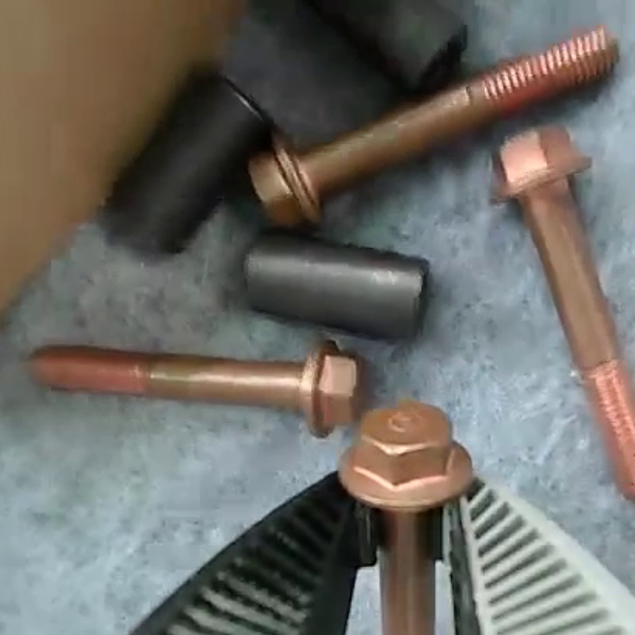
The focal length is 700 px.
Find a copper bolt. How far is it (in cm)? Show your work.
Position in the image: (290, 178)
Endpoints: (256, 193), (609, 72)
Apparent size = sqrt((609 - 256)**2 + (193 - 72)**2) = 373 px
Real size ~ 7.3 cm
Distance from the camera = focal length * real size / apparent size = 700 * 7.3 / 373 = 13.7 cm
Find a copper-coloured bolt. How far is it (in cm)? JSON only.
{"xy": [408, 468], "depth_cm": 10.8}
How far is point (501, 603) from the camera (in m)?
0.090
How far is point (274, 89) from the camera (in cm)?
14.6
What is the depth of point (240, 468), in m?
0.158
